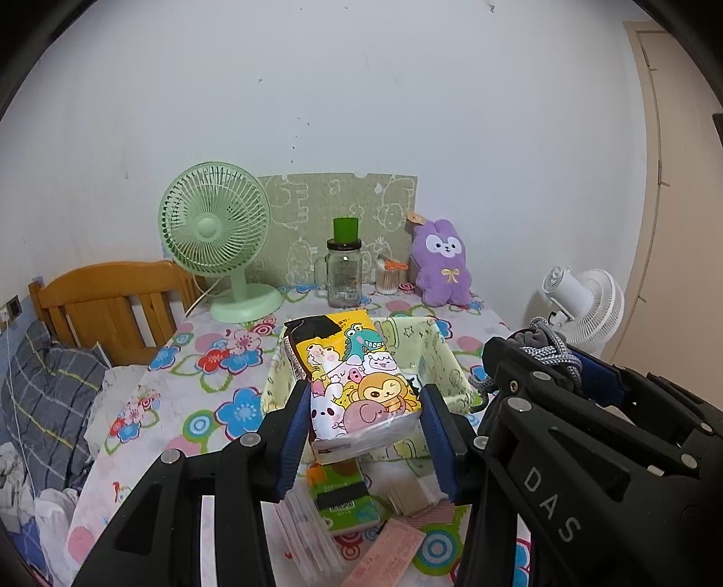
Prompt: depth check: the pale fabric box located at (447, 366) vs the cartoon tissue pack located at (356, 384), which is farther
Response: It's the pale fabric box.

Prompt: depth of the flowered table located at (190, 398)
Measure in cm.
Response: That's 33.8 cm.

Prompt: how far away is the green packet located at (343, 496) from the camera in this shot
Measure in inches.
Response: Close to 8.5 in.

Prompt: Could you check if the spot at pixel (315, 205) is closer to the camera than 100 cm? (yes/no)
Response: Yes.

